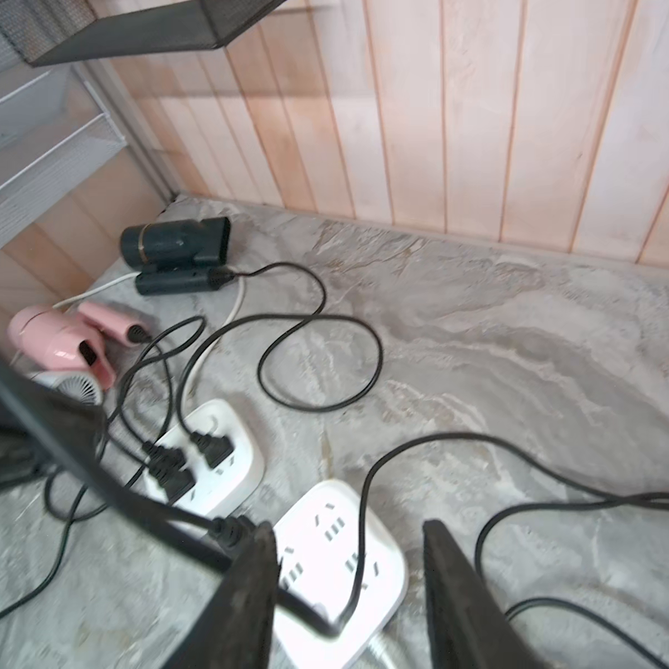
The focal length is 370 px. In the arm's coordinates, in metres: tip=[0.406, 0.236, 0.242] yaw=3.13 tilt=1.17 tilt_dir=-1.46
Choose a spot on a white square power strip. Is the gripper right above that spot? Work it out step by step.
White square power strip: at (316, 535)
Where the gripper would land: (438, 618)
Error right in the image ≈ -0.084 m
Error up in the image ≈ 0.046 m
Image right, in the arm's axes = (cos(yaw), sin(yaw)) = (cos(3.13), sin(3.13)) = (-1.000, 0.012)
Image up, in the arm's axes = (-sin(yaw), cos(yaw)) = (-0.012, -1.000)
Move = error right · image right + error up · image up = -0.084 · (-1.000, 0.012) + 0.046 · (-0.012, -1.000) = (0.083, -0.047) m
Target = tip + move = (0.406, 0.236) + (0.083, -0.047) = (0.489, 0.189) m
Distance to move = √(0.083² + (-0.047)²) = 0.095 m
Lined up (within 0.02 m)? 0.095 ≥ 0.02, so no
